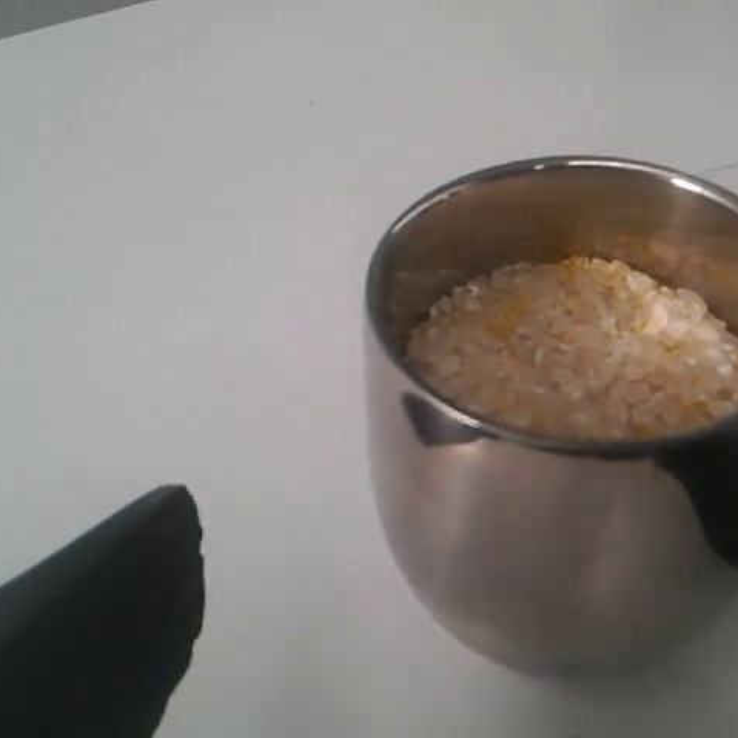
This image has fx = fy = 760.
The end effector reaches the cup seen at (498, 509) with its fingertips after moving 0.1 cm to the right, 1.2 cm up and 1.1 cm back.
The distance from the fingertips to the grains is 3.6 cm.
